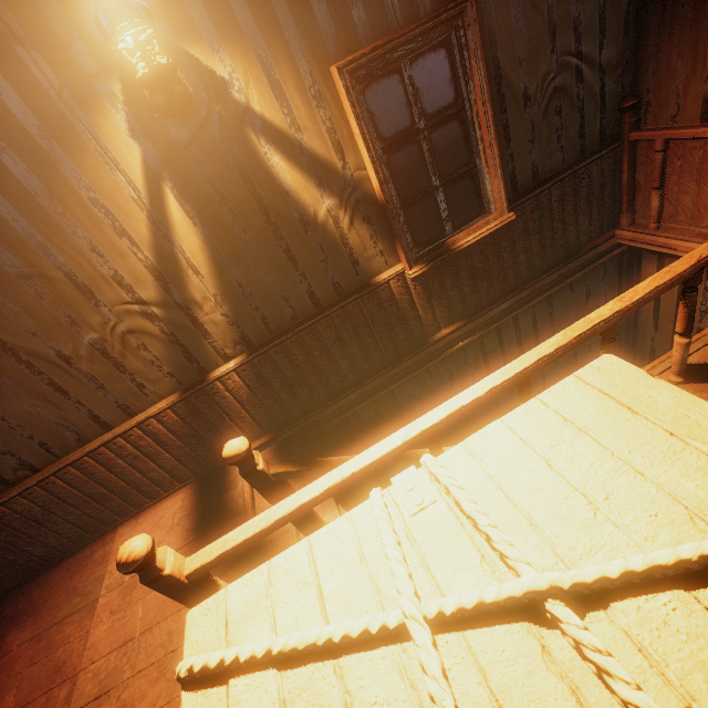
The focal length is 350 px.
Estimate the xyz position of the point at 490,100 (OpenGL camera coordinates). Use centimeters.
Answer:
(101, 188, -262)

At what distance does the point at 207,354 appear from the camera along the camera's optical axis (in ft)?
9.51

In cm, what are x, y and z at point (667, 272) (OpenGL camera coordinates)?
(153, 40, -172)

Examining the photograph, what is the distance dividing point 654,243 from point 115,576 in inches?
219

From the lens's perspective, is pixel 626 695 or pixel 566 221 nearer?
pixel 626 695

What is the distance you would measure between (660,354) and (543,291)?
1.89 metres

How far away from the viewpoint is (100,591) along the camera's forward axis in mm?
2848

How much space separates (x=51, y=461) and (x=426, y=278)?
3.51 metres

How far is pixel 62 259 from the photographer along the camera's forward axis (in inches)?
90.4

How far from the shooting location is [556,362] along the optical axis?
14.3 ft

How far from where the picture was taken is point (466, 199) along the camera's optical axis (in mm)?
3664

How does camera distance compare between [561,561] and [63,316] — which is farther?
[63,316]

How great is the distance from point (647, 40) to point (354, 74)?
2.41 metres

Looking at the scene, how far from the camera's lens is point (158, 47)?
1.90m

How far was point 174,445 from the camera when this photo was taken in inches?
124

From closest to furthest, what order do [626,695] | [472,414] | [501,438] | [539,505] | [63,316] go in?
[626,695], [539,505], [501,438], [63,316], [472,414]

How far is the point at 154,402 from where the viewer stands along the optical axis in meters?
2.94

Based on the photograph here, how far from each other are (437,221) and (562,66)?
1.47m

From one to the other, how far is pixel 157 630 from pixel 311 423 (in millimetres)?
1839

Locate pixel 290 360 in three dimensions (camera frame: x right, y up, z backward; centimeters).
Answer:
(-56, -5, -312)

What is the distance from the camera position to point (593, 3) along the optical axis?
261 cm

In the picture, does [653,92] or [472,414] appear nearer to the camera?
[653,92]

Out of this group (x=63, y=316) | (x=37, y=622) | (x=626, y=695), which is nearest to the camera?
(x=626, y=695)
